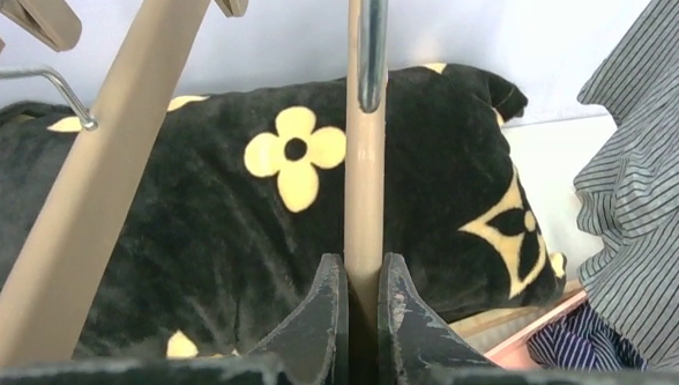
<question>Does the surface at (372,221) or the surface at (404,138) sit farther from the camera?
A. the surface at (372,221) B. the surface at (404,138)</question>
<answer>B.</answer>
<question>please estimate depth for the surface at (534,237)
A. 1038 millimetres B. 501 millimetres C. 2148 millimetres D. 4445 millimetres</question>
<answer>B.</answer>
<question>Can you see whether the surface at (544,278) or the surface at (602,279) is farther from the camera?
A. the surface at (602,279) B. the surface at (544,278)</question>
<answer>B.</answer>
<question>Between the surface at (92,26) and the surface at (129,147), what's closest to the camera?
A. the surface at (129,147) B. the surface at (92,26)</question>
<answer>A.</answer>
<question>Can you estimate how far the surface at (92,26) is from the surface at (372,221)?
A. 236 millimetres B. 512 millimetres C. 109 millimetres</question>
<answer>B.</answer>
